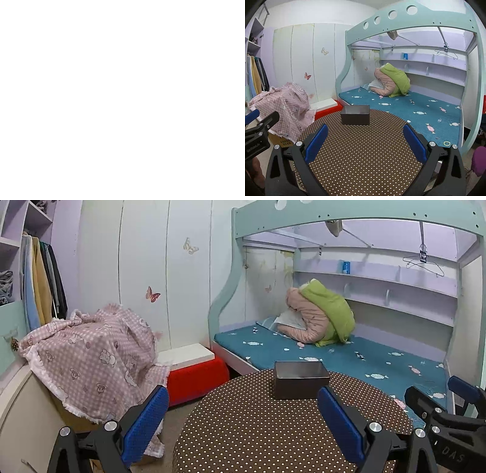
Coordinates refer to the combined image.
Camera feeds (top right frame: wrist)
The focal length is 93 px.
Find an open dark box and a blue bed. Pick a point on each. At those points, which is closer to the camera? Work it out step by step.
Open dark box: at (355, 115), depth ≈ 43.8 cm
Blue bed: at (418, 105), depth ≈ 117.2 cm
Compare the depths: 43.8 < 117.2
Closer to the camera: open dark box
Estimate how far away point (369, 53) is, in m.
1.903
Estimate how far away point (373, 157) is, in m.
0.279
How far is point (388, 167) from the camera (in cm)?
23.1
